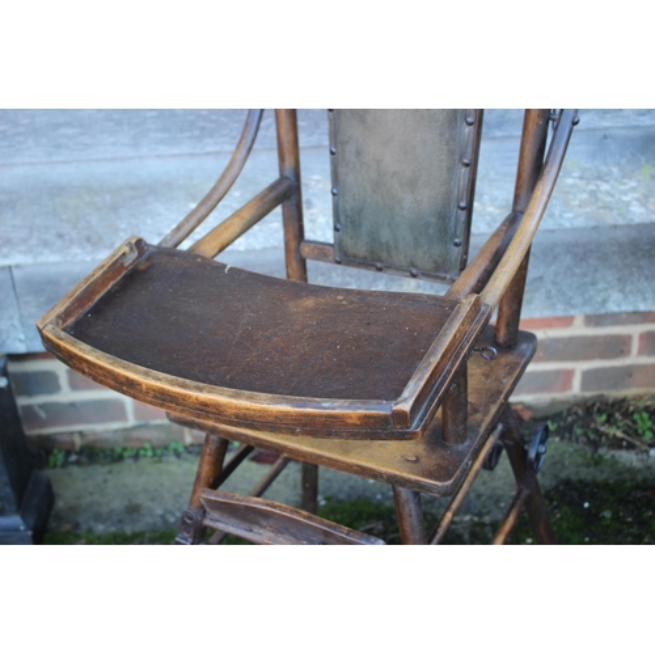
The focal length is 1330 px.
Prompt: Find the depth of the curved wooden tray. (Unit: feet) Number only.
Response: 5.1

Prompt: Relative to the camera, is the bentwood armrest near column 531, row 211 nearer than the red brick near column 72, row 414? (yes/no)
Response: Yes

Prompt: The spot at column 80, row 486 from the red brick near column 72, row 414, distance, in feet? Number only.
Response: 0.4

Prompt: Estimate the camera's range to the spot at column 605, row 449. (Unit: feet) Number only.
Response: 8.1

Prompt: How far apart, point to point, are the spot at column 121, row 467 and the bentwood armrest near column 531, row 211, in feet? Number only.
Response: 4.0

